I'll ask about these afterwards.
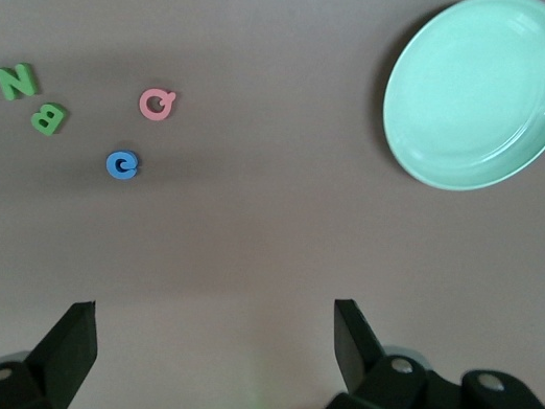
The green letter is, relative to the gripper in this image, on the left.
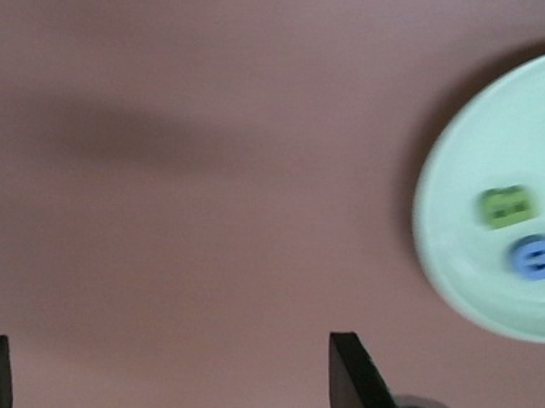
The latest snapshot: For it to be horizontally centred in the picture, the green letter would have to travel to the left.
